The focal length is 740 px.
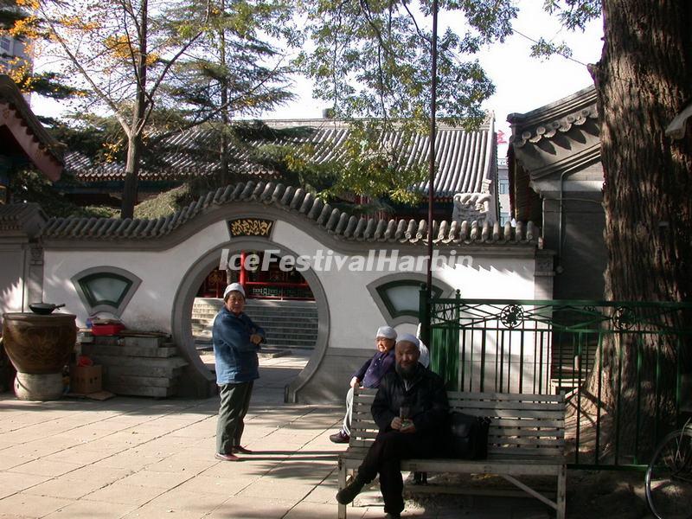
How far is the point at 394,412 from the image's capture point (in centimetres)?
497

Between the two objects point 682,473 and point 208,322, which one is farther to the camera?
point 208,322

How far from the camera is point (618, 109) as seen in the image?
5.61 metres

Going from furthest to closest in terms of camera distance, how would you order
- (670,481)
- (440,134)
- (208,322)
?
(440,134), (208,322), (670,481)

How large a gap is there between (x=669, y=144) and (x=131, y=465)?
4959mm

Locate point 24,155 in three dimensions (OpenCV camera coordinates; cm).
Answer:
(-494, -160, 1138)

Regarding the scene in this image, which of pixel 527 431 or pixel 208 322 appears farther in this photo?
pixel 208 322

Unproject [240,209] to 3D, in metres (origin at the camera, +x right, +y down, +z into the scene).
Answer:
(-1.41, -0.67, 9.91)

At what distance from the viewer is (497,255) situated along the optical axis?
9430mm

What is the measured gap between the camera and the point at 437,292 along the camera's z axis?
971 centimetres

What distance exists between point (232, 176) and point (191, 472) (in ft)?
37.2

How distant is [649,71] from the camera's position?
5.47 metres

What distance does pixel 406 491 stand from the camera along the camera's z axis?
16.9 ft

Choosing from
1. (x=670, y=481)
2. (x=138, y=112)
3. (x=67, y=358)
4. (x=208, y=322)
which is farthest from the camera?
(x=208, y=322)

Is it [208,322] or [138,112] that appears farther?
[208,322]

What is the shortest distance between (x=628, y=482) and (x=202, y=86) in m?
12.1

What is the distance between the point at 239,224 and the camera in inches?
392

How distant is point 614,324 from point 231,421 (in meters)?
3.31

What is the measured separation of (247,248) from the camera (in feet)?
33.1

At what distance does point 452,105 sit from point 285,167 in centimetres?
685

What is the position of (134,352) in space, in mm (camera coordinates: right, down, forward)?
(-2823, 1241, 9883)

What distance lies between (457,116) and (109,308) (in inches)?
221

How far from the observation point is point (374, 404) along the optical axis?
5031 mm
